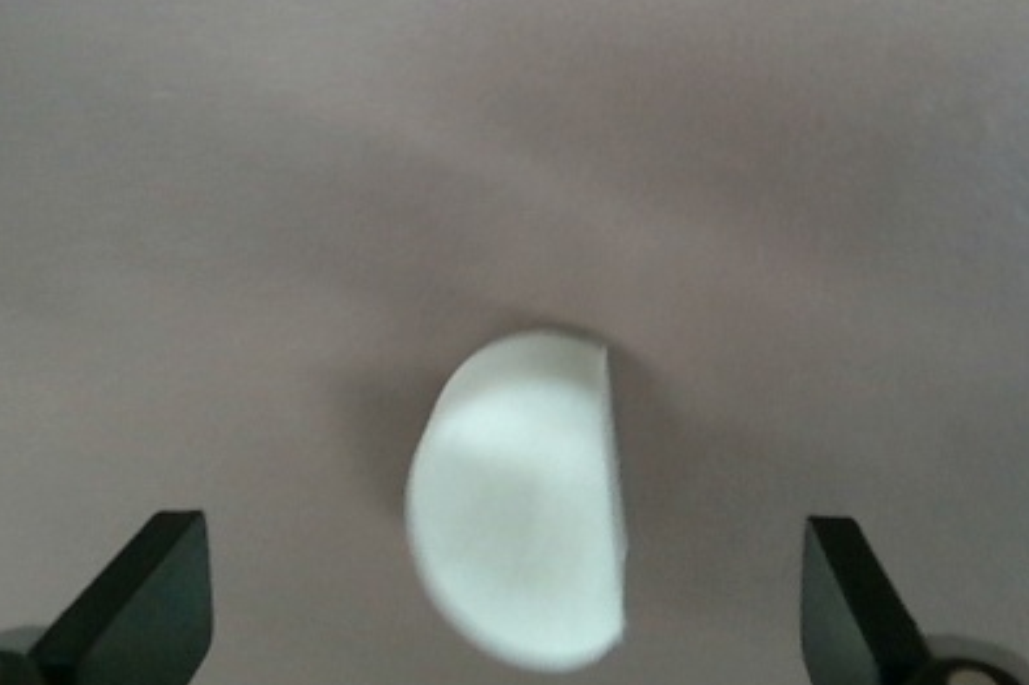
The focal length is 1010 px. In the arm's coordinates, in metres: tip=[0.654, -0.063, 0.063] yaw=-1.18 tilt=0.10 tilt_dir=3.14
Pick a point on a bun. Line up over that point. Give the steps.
Bun: pixel (522, 498)
Spot straight below the gripper: (521, 482)
Gap right in the image ≈ 0.000 m
Gap up in the image ≈ -0.003 m
Image right, in the arm's axes = (cos(yaw), sin(yaw)) = (cos(-1.18), sin(-1.18)) = (0.381, -0.925)
Image up, in the arm's axes = (-sin(yaw), cos(yaw)) = (0.925, 0.381)
Move = gap right * image right + gap up * image up = 0.000 * (0.381, -0.925) + (-0.003) * (0.925, 0.381) = (-0.003, -0.001) m
New position = tip + move = (0.654, -0.063) + (-0.003, -0.001) = (0.651, -0.064) m
Length of the move = sqrt((-0.003)^2 + (-0.001)^2) = 0.003 m
Lined up before the move (within 0.02 m)? 0.003 < 0.02, so yes
